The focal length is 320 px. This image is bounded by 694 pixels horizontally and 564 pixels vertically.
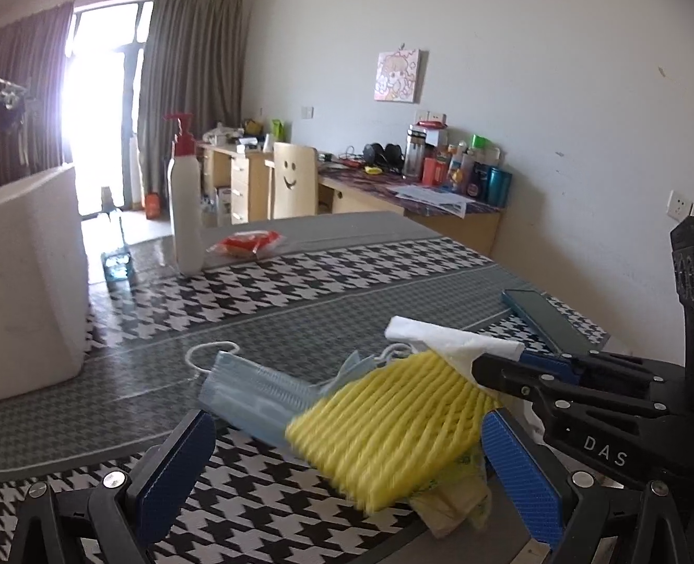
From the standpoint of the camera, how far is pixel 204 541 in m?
0.115

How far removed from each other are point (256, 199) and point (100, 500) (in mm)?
1904

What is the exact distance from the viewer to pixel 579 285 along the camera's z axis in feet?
3.029

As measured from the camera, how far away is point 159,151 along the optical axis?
2.860 meters

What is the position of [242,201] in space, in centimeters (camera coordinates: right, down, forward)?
(-64.8, -50.9, 189.1)

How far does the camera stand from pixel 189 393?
0.207 m

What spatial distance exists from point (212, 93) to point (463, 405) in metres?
3.899

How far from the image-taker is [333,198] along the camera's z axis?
108.6 cm

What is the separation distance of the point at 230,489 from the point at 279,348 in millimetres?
134

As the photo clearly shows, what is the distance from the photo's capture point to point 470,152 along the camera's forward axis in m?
1.134

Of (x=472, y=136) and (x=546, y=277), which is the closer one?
(x=546, y=277)

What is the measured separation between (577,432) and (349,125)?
1.976 m

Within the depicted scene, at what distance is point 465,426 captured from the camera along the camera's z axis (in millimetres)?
136

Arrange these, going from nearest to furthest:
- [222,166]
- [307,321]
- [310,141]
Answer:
[307,321] < [310,141] < [222,166]

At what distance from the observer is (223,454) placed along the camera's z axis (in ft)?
0.553

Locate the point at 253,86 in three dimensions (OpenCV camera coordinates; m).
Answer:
(-0.970, -2.076, 2.834)

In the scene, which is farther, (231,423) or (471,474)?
(231,423)

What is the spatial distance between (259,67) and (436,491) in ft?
11.642

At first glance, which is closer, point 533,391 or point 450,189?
point 533,391

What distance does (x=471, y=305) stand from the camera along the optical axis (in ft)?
1.249

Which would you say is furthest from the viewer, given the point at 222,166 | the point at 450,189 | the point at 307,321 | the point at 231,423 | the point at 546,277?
the point at 222,166

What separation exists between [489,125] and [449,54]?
414 mm

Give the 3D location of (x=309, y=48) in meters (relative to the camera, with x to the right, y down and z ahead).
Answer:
(-0.272, -1.761, 1.929)
